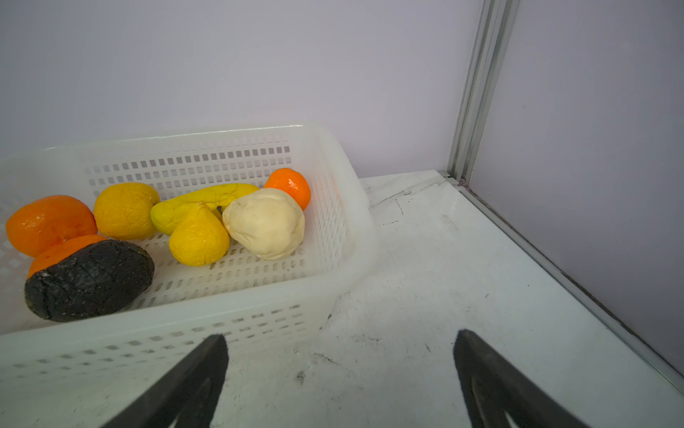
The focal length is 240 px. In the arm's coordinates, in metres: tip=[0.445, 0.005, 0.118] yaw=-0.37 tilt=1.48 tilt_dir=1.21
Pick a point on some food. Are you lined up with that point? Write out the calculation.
Food: at (264, 217)
Where the gripper would land if lowered straight down: below the picture
Gap right in the picture ≈ -0.065 m
Gap up in the picture ≈ 0.130 m
Picture right, in the arm's axes = (cos(yaw), sin(yaw)) = (cos(-0.37), sin(-0.37)) = (0.932, -0.362)
Picture up, in the arm's axes = (-sin(yaw), cos(yaw)) = (0.362, 0.932)
Move = gap right · picture right + gap up · picture up = -0.065 · (0.932, -0.362) + 0.130 · (0.362, 0.932) = (-0.014, 0.145) m
Goal = tip + move = (0.445, 0.005) + (-0.014, 0.145) = (0.431, 0.150) m
Length of the move = √((-0.014)² + 0.145²) = 0.146 m
Lined up (within 0.02 m)? 0.146 ≥ 0.02, so no
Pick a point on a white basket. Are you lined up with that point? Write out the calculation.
White basket: at (250, 299)
Where the gripper would land if lowered straight down: below the picture
Gap right in the picture ≈ -0.037 m
Gap up in the picture ≈ 0.019 m
Picture right, in the arm's axes = (cos(yaw), sin(yaw)) = (cos(-0.37), sin(-0.37)) = (0.932, -0.362)
Picture up, in the arm's axes = (-sin(yaw), cos(yaw)) = (0.362, 0.932)
Move = gap right · picture right + gap up · picture up = -0.037 · (0.932, -0.362) + 0.019 · (0.362, 0.932) = (-0.028, 0.031) m
Goal = tip + move = (0.445, 0.005) + (-0.028, 0.031) = (0.417, 0.036) m
Length of the move = √((-0.028)² + 0.031²) = 0.042 m
Lined up (within 0.02 m)? 0.042 ≥ 0.02, so no
